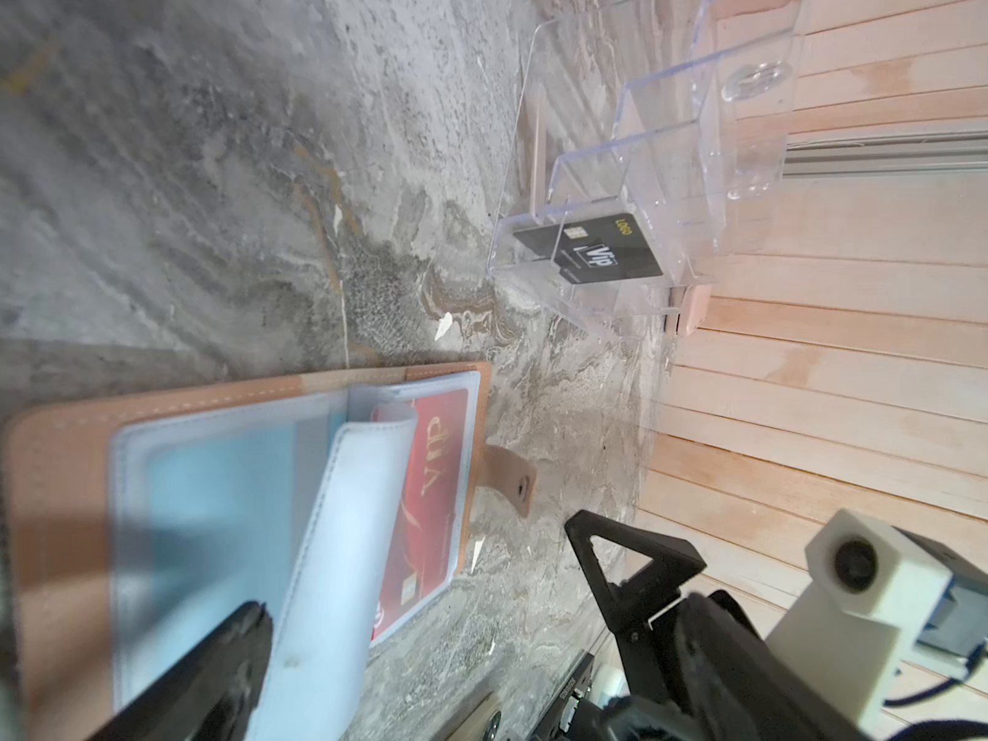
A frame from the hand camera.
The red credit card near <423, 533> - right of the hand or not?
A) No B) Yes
A
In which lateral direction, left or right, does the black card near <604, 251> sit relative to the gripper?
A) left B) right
B
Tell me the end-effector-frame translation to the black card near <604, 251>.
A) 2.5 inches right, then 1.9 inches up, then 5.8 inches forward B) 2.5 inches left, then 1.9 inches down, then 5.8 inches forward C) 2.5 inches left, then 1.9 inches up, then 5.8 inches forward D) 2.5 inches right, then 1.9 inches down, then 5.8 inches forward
A
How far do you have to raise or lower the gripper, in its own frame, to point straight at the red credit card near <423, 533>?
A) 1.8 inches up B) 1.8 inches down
B
